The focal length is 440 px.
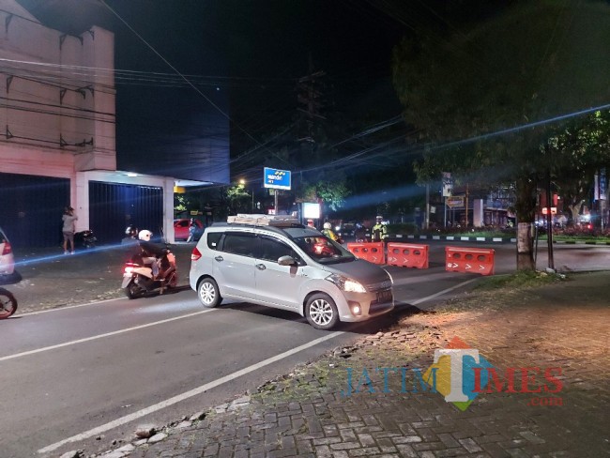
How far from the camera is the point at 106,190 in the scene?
70.5ft

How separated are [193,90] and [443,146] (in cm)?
1614

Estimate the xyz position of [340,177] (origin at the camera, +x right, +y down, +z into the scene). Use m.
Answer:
(2.73, -3.97, 34.34)

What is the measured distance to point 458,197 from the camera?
4409 cm

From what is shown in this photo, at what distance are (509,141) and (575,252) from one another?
48.6ft

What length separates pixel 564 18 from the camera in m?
9.26

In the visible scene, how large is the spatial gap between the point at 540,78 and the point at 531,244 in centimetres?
458

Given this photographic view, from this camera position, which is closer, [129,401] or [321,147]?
[129,401]

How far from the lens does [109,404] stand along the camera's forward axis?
14.7ft

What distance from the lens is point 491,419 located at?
12.3ft

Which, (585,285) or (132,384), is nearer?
(132,384)

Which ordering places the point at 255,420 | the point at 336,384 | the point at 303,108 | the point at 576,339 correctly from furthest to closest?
the point at 303,108, the point at 576,339, the point at 336,384, the point at 255,420

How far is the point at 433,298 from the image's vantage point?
1012 cm

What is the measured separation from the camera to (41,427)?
3977mm

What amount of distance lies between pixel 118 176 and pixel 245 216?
15.4m

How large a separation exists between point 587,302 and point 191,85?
20254mm

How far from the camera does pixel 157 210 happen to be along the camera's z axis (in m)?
24.1

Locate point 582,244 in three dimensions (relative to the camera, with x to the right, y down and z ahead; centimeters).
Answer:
(1755, 98, 2800)

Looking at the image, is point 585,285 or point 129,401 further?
point 585,285

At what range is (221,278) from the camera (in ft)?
28.2

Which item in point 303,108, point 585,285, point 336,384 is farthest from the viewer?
point 303,108

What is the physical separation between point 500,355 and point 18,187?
19.2 metres

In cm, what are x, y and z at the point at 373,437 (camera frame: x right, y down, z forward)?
(55, 166, 353)
